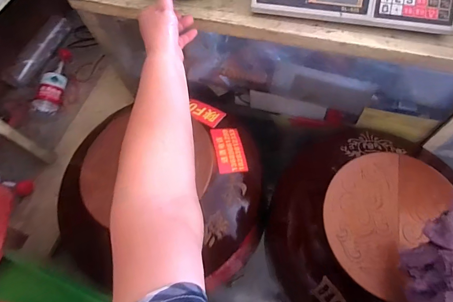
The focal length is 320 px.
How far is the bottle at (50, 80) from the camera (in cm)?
90.7
